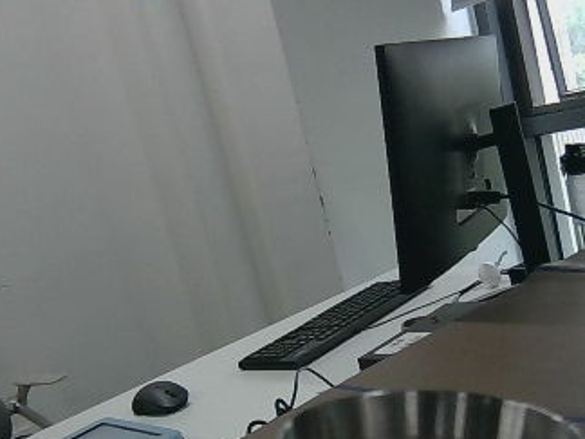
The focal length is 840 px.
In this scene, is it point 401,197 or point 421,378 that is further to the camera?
point 401,197

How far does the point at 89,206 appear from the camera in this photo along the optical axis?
2843 mm

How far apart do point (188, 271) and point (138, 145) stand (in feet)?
1.549

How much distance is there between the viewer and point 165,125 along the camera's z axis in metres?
2.915

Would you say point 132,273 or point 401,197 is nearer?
point 401,197

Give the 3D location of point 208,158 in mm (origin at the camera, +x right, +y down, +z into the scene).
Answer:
(-273, -199, 2837)

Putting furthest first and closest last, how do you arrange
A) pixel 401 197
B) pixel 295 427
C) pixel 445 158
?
pixel 445 158 > pixel 401 197 > pixel 295 427

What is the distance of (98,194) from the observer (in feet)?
9.401

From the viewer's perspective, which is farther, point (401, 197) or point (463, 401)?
point (401, 197)

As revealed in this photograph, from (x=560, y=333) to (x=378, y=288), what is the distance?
82.4 centimetres

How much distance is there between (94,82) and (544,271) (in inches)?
81.77

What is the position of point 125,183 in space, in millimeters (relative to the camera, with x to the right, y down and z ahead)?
(-561, -118, 2930)

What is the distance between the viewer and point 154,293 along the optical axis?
296.0cm

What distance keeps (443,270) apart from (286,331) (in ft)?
1.692

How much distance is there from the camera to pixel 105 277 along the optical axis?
112.45 inches

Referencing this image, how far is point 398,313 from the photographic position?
1527 millimetres

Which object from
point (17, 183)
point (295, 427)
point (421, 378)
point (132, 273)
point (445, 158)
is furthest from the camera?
point (132, 273)

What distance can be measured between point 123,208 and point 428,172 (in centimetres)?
193.7

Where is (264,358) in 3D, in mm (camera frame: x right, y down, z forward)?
(-48, 236, 1419)

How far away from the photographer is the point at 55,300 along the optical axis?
2.737 meters

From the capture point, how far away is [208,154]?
111.47 inches

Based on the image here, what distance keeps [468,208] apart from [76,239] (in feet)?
5.989

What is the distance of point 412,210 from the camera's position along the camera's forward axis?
109.1 cm
